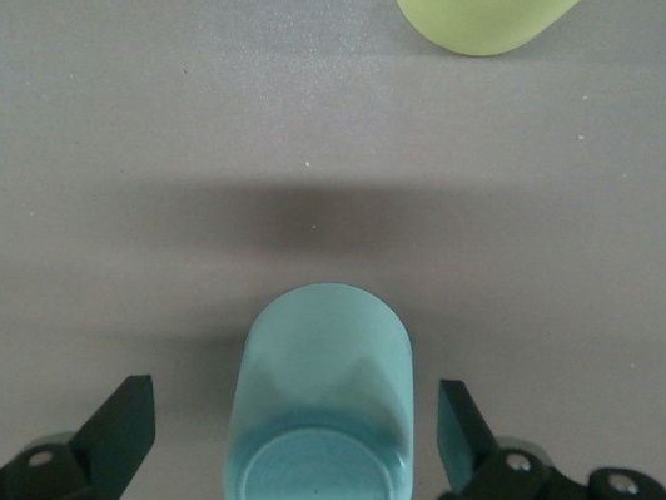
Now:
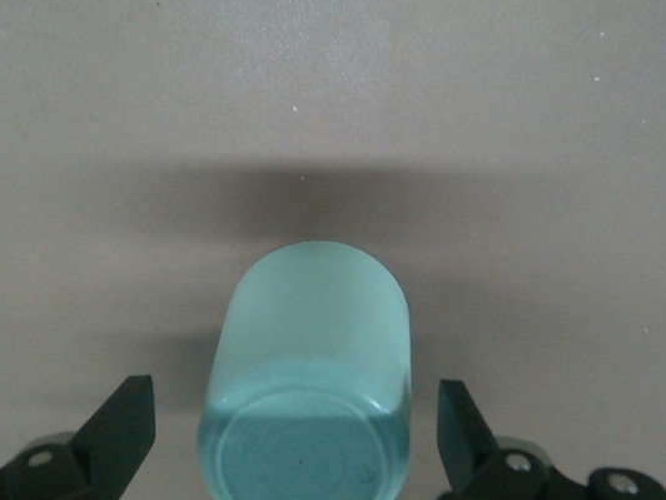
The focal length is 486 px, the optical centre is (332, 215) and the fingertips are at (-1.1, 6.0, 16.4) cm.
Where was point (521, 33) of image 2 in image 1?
[512, 96]
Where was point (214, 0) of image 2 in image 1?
[235, 68]
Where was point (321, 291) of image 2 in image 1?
[331, 334]
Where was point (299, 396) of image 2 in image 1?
[314, 435]
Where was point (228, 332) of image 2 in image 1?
[246, 372]
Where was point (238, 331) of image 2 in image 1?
[256, 372]
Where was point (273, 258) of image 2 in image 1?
[286, 300]
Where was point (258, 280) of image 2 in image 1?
[273, 321]
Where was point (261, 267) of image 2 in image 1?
[275, 308]
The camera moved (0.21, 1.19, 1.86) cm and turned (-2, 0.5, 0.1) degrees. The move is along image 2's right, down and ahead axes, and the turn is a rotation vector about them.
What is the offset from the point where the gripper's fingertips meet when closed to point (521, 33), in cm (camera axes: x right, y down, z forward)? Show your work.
In image 1: (512, 96)
Lens distortion: small
Without the rotation = (512, 96) rotated by (2, -0.5, -0.1) degrees = (509, 78)
Shift in y = 78 − 33 = 45 px
Pixels from centre = 78 − 215 = -137 px
Depth = (focal length × move down − pixels from centre × move ahead) / shift = (486 × 1.19 − (-137) × 1.86) / 45 = (578.34 − (-254.82)) / 45 = 833.16 / 45 = 18.5 cm
Right of the camera = (x − centre x) × depth / focal length = (521 − 332) × 18.5 / 486 = 7.2 cm
Down from the camera = (y − centre y) × depth / focal length = (33 − 215) × 18.5 / 486 = -6.9 cm
From the fingertips = (right, down, depth) − fingertips = (7.2, -6.9, 18.5) − (-1.1, 6.0, 16.4) = (8.3, -12.9, 2.1) cm
If I closed now, would that point be between the fingertips? no
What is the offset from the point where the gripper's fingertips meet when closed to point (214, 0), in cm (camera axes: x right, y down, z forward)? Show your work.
In image 1: (235, 68)
Lens distortion: small
Without the rotation = (235, 68) rotated by (2, -0.5, -0.1) degrees = (229, 49)
Shift in y = 49 − 0 = 49 px
Pixels from centre = 49 − 215 = -166 px
Depth = (focal length × move down − pixels from centre × move ahead) / shift = (486 × 1.19 − (-166) × 1.86) / 49 = (578.34 − (-308.76)) / 49 = 887.1 / 49 = 18.1 cm
Right of the camera = (x − centre x) × depth / focal length = (214 − 332) × 18.1 / 486 = -4.4 cm
Down from the camera = (y − centre y) × depth / focal length = (0 − 215) × 18.1 / 486 = -8.0 cm
From the fingertips = (right, down, depth) − fingertips = (-4.4, -8.0, 18.1) − (-1.1, 6.0, 16.4) = (-3.3, -14.0, 1.7) cm
If I closed now, would that point be between the fingertips? no
